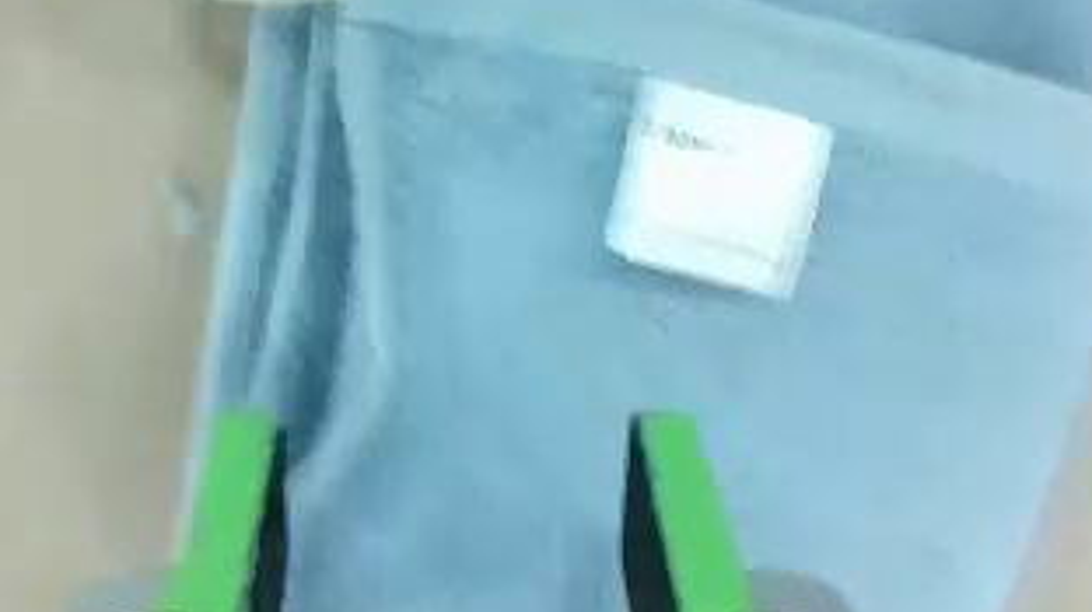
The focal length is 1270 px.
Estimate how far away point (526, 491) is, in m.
0.223
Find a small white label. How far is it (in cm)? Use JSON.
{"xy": [715, 187], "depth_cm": 21.5}
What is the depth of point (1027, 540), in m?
0.236
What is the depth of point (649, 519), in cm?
13.0
